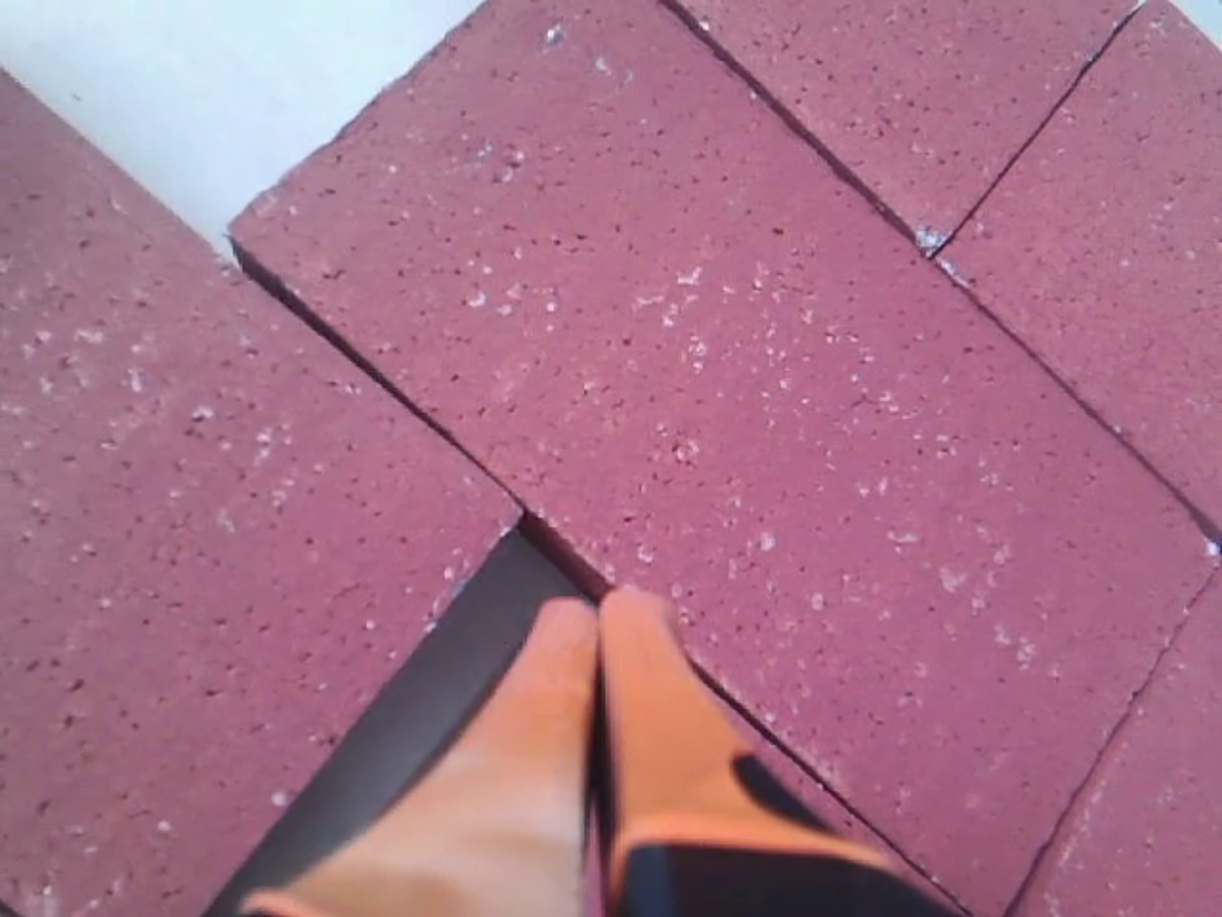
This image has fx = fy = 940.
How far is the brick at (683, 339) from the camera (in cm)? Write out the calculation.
Actual span ≈ 23.3 cm
Edges: (400, 82), (1110, 727)
Span in pixels = √((1110 - 400)² + (727 - 82)²) = 959 px
Depth = focal length × actual span / span in pixels = 940 × 23.3 / 959 = 22.8 cm
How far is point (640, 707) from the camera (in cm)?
8.8
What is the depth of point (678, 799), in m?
0.074
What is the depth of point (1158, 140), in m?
0.268
